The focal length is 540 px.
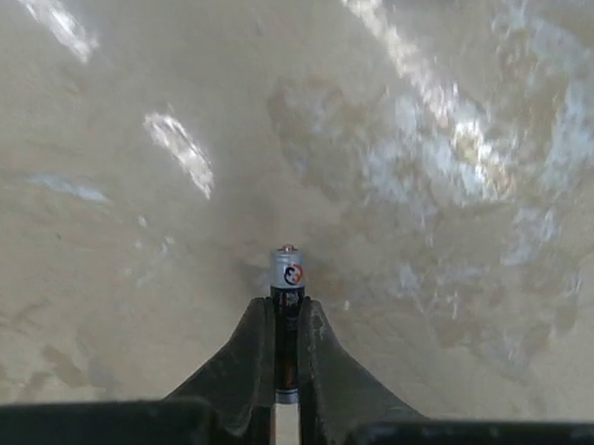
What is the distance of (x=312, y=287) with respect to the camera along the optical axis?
0.575 feet

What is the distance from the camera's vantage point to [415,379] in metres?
0.189

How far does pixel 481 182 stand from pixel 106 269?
0.119 metres

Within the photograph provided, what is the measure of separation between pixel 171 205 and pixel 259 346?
0.239 feet

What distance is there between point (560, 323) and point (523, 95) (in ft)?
0.260

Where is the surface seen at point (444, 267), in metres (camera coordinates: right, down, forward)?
(0.047, 0.015, 0.174)

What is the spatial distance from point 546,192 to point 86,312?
0.151 meters

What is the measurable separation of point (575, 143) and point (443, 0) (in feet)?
0.191

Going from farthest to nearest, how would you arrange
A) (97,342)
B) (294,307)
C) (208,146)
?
1. (97,342)
2. (208,146)
3. (294,307)

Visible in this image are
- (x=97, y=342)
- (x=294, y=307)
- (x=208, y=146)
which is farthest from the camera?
(x=97, y=342)

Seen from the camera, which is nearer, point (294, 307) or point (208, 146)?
point (294, 307)

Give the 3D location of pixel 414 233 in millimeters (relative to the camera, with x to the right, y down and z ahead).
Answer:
(36, 4, 170)

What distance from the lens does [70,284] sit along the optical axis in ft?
0.566

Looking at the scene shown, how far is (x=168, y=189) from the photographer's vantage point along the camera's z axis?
0.162 metres

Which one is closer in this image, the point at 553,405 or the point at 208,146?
the point at 208,146

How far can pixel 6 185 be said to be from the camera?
16.1cm

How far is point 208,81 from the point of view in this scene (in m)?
0.152

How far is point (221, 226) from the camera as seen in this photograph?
0.548 feet

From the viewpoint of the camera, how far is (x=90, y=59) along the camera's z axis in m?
0.149

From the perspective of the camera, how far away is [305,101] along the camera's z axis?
6.09 inches

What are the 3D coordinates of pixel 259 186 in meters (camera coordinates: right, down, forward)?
(-0.011, -0.011, 0.163)

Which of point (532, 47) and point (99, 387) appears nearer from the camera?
point (532, 47)

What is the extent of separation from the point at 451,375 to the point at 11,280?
151 mm
